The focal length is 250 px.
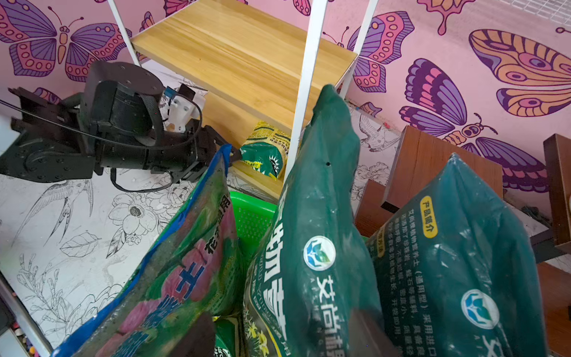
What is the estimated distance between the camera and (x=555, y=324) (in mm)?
409

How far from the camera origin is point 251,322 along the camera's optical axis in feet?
0.71

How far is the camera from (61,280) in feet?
1.24

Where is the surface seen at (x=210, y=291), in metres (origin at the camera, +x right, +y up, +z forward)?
(-0.074, -0.103, 0.239)

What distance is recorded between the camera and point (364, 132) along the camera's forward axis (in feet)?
2.01

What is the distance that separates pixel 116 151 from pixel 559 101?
2.302 feet

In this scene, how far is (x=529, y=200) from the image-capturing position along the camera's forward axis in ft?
1.82

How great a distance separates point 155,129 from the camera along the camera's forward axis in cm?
29.7

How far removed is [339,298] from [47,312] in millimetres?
459

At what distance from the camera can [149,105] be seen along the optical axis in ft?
0.89

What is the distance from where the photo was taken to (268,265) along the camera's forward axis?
0.591ft

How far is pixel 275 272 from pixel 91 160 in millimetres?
243

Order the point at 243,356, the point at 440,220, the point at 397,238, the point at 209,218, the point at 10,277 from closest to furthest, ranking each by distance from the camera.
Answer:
1. the point at 440,220
2. the point at 397,238
3. the point at 209,218
4. the point at 243,356
5. the point at 10,277

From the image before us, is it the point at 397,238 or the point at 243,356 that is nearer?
the point at 397,238

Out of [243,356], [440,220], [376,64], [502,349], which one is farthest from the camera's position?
[376,64]

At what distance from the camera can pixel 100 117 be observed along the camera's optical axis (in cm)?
26.2

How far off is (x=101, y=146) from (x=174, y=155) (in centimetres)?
8.4

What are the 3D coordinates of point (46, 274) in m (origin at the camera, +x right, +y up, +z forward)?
(-0.375, -0.141, 0.380)

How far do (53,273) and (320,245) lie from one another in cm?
46.5

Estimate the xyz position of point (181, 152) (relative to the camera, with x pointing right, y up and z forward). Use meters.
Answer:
(-0.146, 0.033, 0.344)

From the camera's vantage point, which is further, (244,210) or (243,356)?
(244,210)

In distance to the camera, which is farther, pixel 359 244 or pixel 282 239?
pixel 282 239

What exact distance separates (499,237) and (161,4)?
2.835ft
